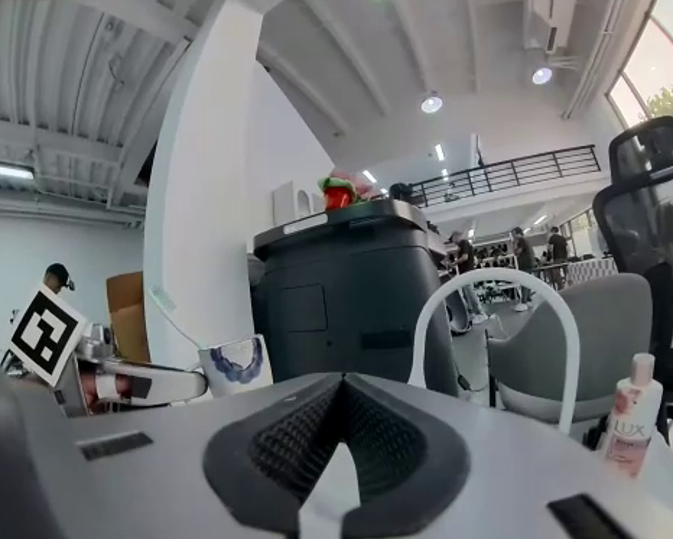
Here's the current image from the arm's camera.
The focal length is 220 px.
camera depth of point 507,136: 159.6 inches.
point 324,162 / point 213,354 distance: 135.8 inches.
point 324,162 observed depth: 125.0 inches.
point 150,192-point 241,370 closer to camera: Point 241,370.
